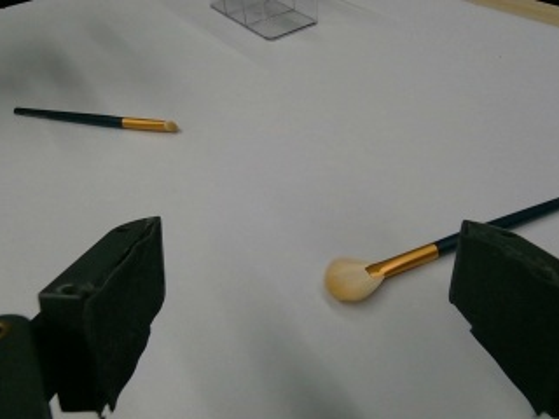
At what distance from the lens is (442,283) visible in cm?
17.3

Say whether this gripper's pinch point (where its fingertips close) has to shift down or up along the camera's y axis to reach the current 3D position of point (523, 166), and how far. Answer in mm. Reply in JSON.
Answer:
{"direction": "up", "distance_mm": 31}

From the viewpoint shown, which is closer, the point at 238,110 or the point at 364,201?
the point at 364,201

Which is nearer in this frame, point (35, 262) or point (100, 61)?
point (35, 262)

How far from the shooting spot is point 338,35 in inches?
13.70

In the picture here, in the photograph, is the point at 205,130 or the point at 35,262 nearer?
the point at 35,262

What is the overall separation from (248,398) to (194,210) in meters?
0.107

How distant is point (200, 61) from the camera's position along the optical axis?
336 millimetres

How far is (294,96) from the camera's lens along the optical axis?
285mm

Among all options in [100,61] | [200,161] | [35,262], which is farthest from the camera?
[100,61]

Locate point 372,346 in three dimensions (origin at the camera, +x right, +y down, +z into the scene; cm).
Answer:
(3.8, 5.6, 15.7)

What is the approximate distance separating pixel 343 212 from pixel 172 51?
252 mm

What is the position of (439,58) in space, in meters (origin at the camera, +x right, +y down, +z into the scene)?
(0.128, -0.121, 0.306)

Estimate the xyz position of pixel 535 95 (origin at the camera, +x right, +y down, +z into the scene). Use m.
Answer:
(0.175, -0.078, 0.262)

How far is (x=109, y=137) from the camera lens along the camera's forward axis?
271mm

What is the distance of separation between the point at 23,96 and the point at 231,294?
0.280 m

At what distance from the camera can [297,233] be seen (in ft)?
0.654

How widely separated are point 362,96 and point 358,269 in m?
0.151

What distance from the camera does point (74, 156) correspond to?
26.0cm

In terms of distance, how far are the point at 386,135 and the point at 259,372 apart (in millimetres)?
166

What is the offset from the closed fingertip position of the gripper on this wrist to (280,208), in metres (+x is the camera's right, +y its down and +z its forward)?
(-0.006, -0.007, 0.099)

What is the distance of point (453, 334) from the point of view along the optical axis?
0.157 meters

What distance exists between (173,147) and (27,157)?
107mm

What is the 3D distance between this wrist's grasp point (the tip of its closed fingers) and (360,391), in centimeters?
7.5

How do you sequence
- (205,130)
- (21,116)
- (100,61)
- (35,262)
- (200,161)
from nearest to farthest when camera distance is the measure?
1. (35,262)
2. (200,161)
3. (205,130)
4. (21,116)
5. (100,61)

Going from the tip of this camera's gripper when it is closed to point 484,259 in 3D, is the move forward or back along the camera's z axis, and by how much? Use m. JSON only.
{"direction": "back", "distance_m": 0.028}

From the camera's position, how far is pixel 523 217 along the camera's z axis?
191mm
